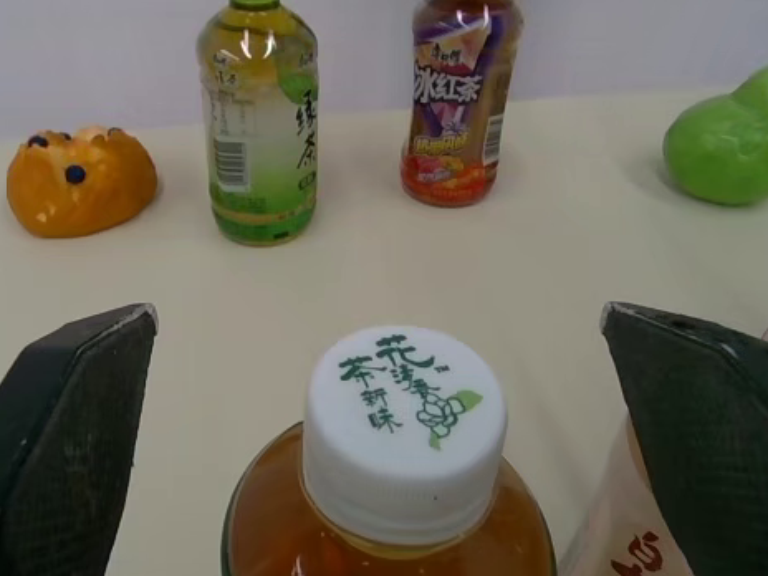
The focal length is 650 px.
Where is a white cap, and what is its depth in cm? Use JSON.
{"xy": [406, 437], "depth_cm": 8.6}
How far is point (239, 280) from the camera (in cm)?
36.2
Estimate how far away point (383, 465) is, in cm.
8.3
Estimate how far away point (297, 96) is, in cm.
33.9
